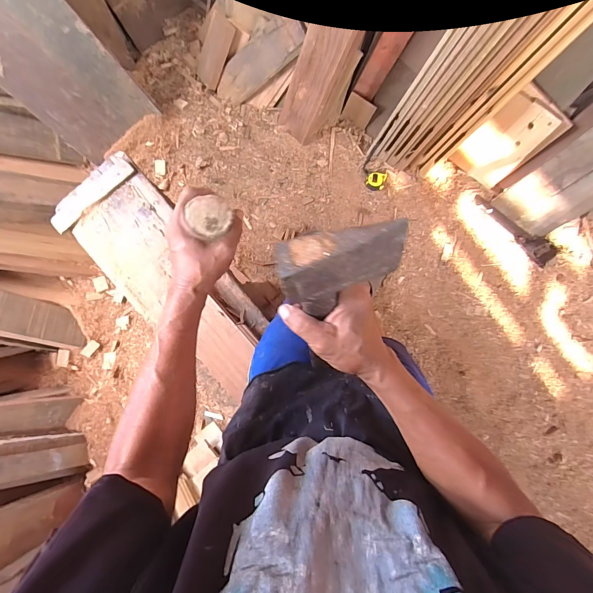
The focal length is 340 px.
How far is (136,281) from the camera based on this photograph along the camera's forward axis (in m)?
0.660

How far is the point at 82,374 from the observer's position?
990 millimetres

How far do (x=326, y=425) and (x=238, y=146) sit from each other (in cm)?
106.1

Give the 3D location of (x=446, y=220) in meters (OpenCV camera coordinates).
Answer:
(0.540, -0.274, 1.211)

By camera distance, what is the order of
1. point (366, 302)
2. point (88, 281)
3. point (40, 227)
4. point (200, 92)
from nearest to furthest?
point (366, 302)
point (40, 227)
point (88, 281)
point (200, 92)

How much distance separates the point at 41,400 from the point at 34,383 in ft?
0.425

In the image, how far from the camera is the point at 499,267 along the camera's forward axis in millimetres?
1209

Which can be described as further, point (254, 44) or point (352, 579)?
point (254, 44)

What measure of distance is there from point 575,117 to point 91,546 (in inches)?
58.59

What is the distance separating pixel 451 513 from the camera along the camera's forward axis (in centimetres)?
32.6

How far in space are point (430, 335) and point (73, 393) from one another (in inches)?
46.35

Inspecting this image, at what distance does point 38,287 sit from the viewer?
0.998 m

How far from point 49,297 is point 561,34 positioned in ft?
4.848

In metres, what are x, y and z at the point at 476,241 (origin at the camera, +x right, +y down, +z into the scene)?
(0.673, -0.206, 1.261)

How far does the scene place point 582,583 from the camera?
0.239 m

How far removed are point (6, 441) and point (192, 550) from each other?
82.8cm

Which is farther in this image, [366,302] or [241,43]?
[241,43]

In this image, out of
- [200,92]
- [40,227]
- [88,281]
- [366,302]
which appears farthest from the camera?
[200,92]

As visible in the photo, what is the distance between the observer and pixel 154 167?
1.163 meters

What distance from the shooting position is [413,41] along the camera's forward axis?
1.011 metres

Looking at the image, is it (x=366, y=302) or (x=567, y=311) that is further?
(x=567, y=311)

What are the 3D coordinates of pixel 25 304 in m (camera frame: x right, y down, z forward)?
(-0.718, 0.021, 0.893)

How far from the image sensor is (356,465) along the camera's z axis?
0.355 m
